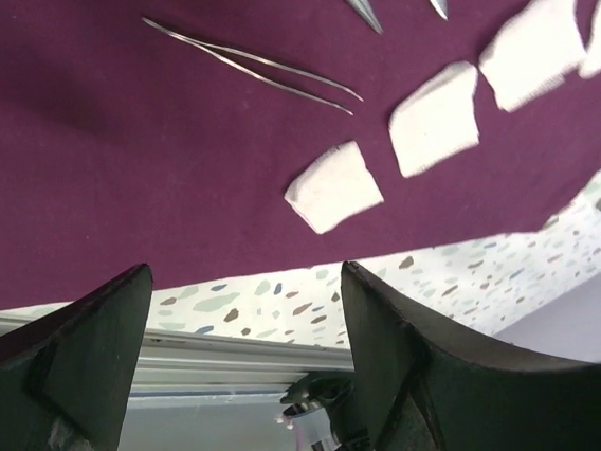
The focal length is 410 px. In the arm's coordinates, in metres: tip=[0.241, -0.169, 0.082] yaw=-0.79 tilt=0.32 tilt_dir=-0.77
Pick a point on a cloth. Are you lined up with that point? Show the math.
Cloth: at (433, 125)
Where the gripper would land: (204, 150)
Gap right in the picture ~ 0.127 m
Gap up in the picture ~ -0.013 m, after correcting for the viewing angle (in raw pixels, the point is above the landing spot)
Picture right, in the arm's axes = (cos(yaw), sin(yaw)) = (cos(-0.79), sin(-0.79)) = (0.704, -0.710)
Picture up, in the arm's axes = (-sin(yaw), cos(yaw)) = (0.710, 0.704)
Move = gap right * picture right + gap up * picture up = 0.127 * (0.704, -0.710) + (-0.013) * (0.710, 0.704) = (0.080, -0.099) m
Goal = tip + move = (0.241, -0.169) + (0.080, -0.099) = (0.321, -0.268) m
Length of the move = sqrt(0.080**2 + (-0.099)**2) = 0.127 m
Lined up (within 0.02 m)? 0.127 >= 0.02, so no
